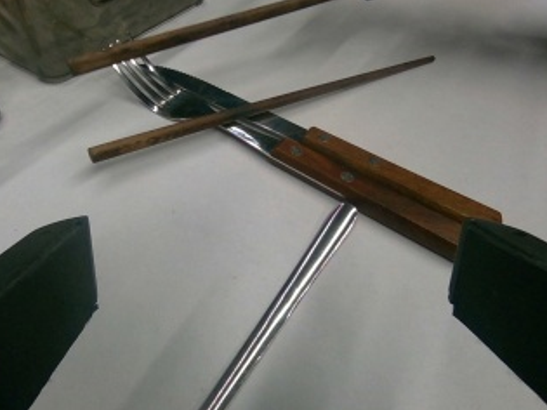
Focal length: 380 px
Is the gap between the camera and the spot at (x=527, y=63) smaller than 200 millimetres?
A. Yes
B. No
B.
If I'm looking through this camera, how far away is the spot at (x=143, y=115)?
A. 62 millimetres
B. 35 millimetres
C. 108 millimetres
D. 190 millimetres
D.
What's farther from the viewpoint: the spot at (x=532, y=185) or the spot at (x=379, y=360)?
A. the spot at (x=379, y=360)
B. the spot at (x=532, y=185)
B.
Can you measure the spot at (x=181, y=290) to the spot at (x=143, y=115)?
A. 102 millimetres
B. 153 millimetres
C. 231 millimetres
A.
